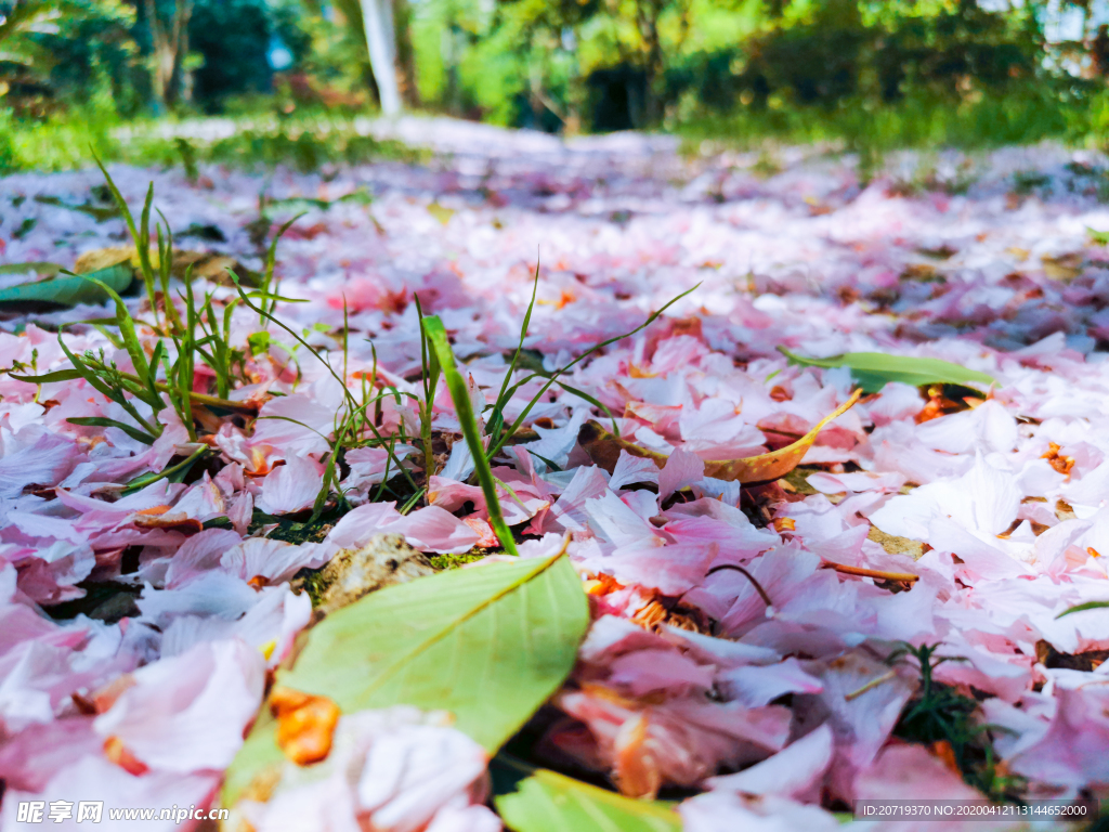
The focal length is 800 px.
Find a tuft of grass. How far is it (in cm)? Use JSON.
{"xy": [954, 727], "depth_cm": 15.4}
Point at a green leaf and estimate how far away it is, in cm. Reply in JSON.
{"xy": [441, 654], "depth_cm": 15.0}
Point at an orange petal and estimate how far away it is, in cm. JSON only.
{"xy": [304, 725], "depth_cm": 13.8}
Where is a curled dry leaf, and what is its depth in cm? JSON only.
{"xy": [715, 469], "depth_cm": 24.2}
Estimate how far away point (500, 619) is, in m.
0.16
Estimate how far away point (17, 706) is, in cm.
14.3
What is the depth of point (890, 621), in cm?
17.4
